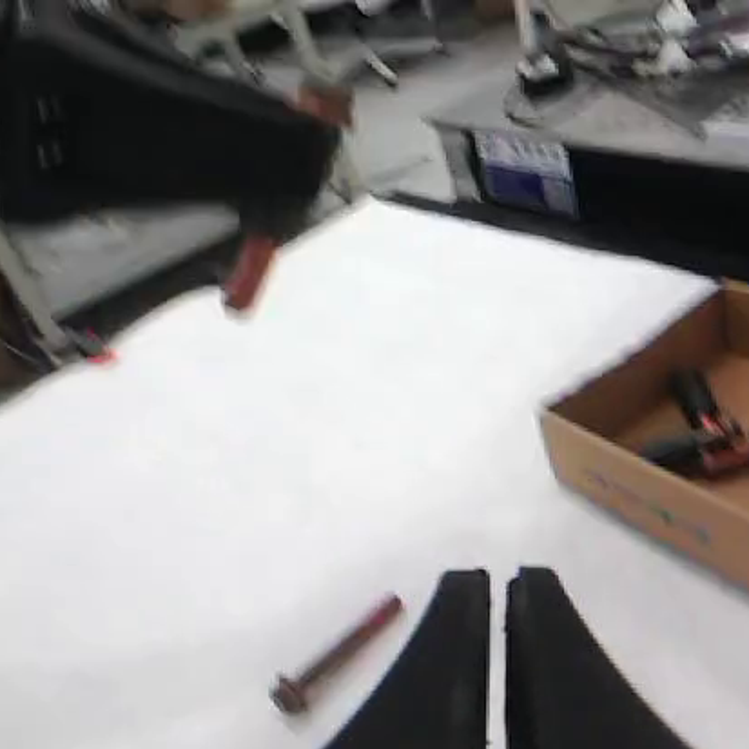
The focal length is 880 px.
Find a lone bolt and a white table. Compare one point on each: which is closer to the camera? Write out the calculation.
Lone bolt: at (336, 655), depth ≈ 41.8 cm
White table: at (180, 472), depth ≈ 58.2 cm
Depths: 41.8 < 58.2
Closer to the camera: lone bolt
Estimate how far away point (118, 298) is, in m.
2.486
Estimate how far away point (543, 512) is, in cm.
47.1
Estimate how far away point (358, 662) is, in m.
0.419
